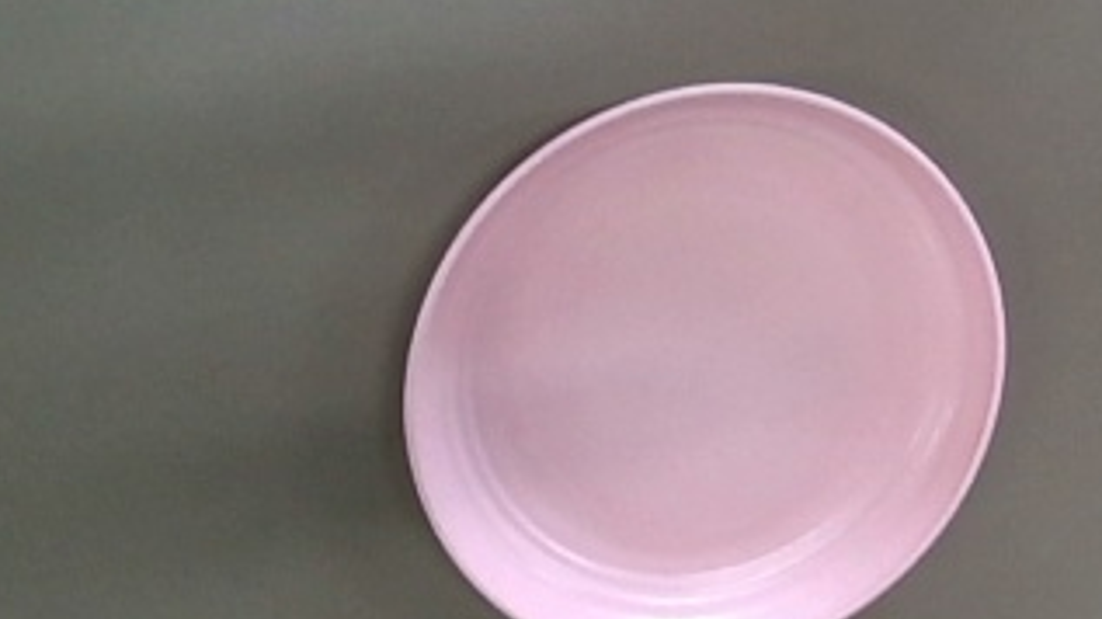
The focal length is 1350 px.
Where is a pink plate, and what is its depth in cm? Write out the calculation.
Location: (703, 377)
Edges: (487, 595), (925, 157)
Span in pixels = sqrt((925 - 487)^2 + (595 - 157)^2) = 619 px
Actual span: about 19.6 cm
Depth = focal length * actual span / span in pixels = 1350 * 19.6 / 619 = 42.7 cm
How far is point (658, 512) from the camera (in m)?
0.460
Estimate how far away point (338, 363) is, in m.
0.418
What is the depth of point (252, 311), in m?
0.406
